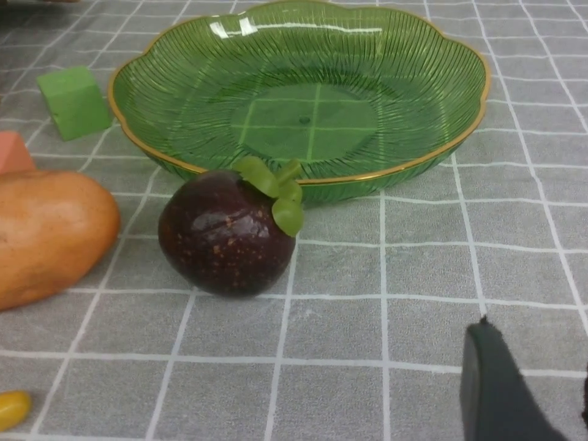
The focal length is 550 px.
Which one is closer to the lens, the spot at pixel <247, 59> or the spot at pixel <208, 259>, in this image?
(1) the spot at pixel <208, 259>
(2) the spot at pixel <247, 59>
1

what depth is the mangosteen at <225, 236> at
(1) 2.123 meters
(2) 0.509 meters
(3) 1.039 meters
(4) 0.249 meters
4

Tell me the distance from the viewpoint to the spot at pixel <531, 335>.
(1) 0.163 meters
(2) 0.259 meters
2

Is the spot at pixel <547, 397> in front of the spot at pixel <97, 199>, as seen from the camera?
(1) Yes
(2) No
1

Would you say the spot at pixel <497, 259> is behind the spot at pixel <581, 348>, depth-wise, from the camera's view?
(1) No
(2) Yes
2

